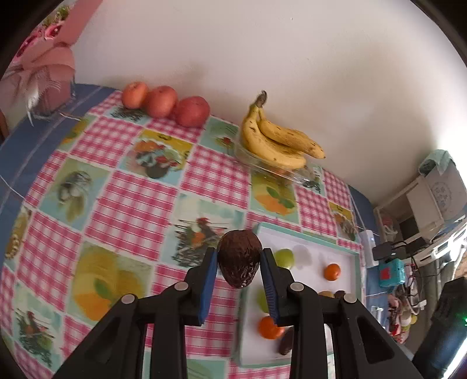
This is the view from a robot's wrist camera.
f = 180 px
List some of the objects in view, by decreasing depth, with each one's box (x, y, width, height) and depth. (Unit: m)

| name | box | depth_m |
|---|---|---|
| white power adapter | [359, 229, 19, 39] | 0.414 |
| yellow banana | [258, 108, 67, 51] | 0.339 |
| clear plastic container | [234, 131, 80, 57] | 0.335 |
| yellow banana | [242, 92, 64, 77] | 0.333 |
| white tray | [237, 222, 124, 145] | 0.320 |
| red apple | [173, 96, 37, 31] | 0.320 |
| red apple | [144, 85, 34, 33] | 0.300 |
| orange fruit | [323, 263, 18, 18] | 0.291 |
| red apple | [122, 82, 27, 27] | 0.288 |
| green fruit | [274, 248, 21, 21] | 0.254 |
| green fruit | [256, 288, 13, 26] | 0.227 |
| dark purple fruit | [278, 327, 16, 28] | 0.202 |
| orange fruit | [258, 316, 27, 24] | 0.199 |
| dark purple fruit | [217, 230, 45, 59] | 0.115 |

